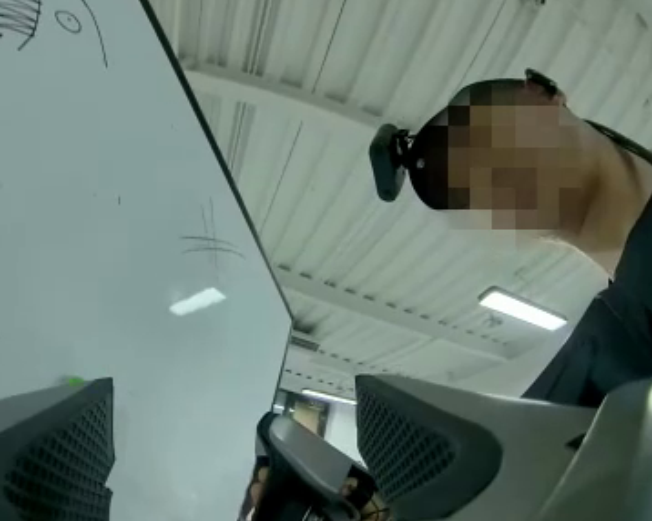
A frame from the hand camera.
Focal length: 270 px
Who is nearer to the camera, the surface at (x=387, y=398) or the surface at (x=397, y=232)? the surface at (x=387, y=398)
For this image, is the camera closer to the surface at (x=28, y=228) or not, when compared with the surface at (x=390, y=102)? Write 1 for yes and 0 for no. 1
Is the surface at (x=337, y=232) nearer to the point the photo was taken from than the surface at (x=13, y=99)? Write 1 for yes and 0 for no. 0
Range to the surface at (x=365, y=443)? about 8.8 cm
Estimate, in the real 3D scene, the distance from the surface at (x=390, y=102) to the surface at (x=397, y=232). about 103.4 cm
